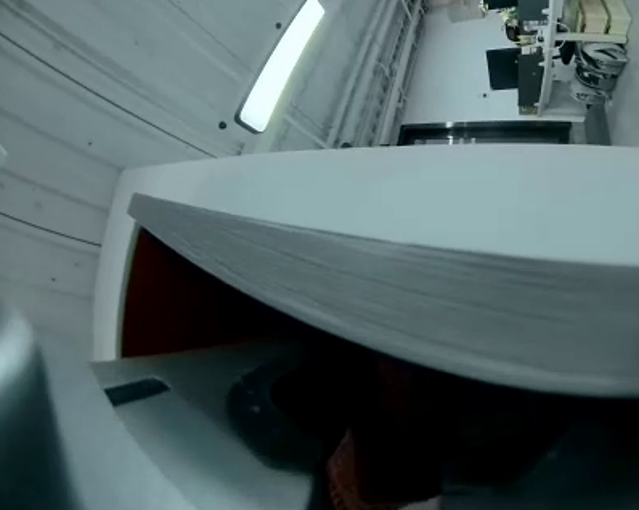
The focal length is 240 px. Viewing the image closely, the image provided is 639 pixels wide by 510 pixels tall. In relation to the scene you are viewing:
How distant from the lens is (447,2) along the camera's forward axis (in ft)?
8.121

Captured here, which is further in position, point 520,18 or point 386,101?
point 386,101

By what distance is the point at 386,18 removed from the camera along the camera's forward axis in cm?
236.5

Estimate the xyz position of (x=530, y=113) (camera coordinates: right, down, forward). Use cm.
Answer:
(249.8, -168.6, 185.7)

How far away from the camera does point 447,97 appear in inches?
102.59

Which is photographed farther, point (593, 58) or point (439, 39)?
point (439, 39)

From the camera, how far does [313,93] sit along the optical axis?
2122 millimetres

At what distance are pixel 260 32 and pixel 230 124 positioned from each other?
840mm

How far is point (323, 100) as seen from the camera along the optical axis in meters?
2.241

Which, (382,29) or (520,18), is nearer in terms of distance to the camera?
(520,18)

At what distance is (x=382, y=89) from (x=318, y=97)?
52.39 inches

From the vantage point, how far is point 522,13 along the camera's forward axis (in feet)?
2.773

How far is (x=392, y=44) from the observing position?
270.5 centimetres

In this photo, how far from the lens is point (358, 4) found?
6.720 feet

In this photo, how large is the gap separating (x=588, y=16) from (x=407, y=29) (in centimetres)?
299.3

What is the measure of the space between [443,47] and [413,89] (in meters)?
0.961

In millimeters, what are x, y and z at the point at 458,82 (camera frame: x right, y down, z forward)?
(1854, -2449, 2481)
